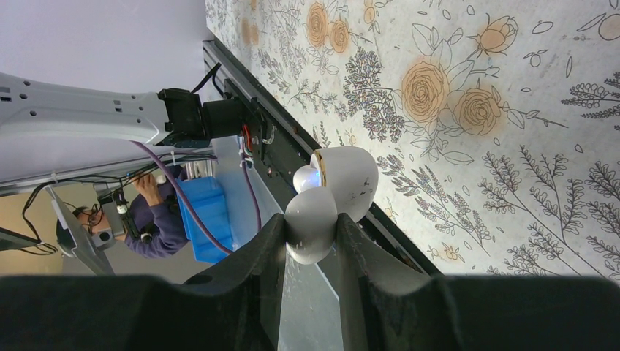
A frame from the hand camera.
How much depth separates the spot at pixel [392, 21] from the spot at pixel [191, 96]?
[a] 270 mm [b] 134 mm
[a] 270 mm
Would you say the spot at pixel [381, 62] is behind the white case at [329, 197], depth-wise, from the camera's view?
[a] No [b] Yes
[b] Yes
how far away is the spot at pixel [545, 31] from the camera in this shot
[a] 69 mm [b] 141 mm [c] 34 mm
[b] 141 mm
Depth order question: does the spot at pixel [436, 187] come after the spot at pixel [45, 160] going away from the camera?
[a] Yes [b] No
[b] No
